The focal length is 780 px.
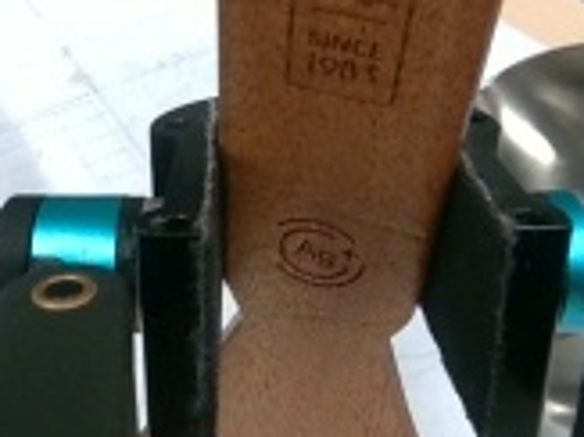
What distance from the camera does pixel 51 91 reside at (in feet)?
1.575

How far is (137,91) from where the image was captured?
475 millimetres

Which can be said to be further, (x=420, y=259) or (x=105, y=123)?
(x=105, y=123)

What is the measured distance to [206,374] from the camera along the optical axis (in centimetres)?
8.4

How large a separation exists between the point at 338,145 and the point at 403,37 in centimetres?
1.6

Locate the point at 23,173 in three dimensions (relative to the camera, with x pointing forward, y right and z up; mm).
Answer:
(423, -150, 25)

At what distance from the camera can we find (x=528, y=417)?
89 mm

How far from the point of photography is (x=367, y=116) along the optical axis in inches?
3.35

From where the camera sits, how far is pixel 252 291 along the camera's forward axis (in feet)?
0.348

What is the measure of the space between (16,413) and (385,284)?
0.055 metres

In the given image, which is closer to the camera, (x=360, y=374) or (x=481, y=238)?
(x=481, y=238)

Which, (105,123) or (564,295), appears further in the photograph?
(105,123)

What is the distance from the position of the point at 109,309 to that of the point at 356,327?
4.5 cm

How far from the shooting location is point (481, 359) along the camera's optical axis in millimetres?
89

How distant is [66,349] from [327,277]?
0.045 metres

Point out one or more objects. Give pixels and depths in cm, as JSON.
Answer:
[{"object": "spatula", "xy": [338, 30], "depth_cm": 7.8}, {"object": "ladle", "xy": [582, 112], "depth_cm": 23.0}]

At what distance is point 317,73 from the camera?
3.24 inches

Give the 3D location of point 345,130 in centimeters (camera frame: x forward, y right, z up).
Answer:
(8.7, 0.6, 1.0)
